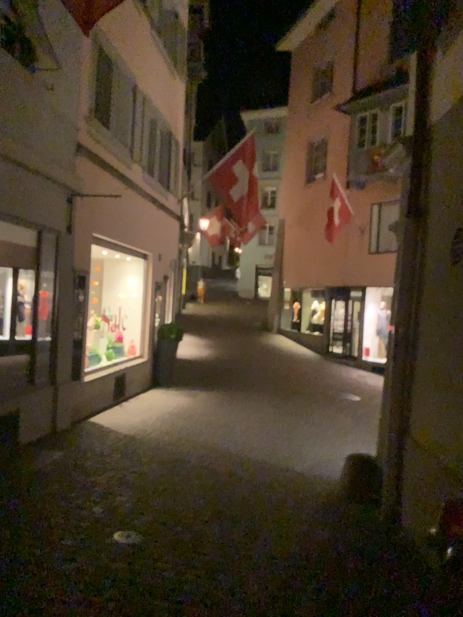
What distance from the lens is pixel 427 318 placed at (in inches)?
163

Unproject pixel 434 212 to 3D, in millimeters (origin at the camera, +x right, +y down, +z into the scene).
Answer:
(1691, -746, 4199)

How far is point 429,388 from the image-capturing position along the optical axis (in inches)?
156

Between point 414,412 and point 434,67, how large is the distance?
2.83m

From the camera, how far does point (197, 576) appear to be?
3080mm

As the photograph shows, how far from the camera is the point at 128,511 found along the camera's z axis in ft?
13.1

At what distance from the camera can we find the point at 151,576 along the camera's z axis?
304 centimetres

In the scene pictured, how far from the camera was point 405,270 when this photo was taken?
4.42 metres

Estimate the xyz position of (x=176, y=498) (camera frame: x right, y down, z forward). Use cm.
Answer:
(-48, 173, 443)

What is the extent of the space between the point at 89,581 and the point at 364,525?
86.4 inches

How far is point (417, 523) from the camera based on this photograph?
140 inches

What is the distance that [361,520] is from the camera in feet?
13.5

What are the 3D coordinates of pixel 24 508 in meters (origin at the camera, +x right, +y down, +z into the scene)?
(-1.56, 1.56, 3.81)

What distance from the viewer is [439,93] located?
418 centimetres
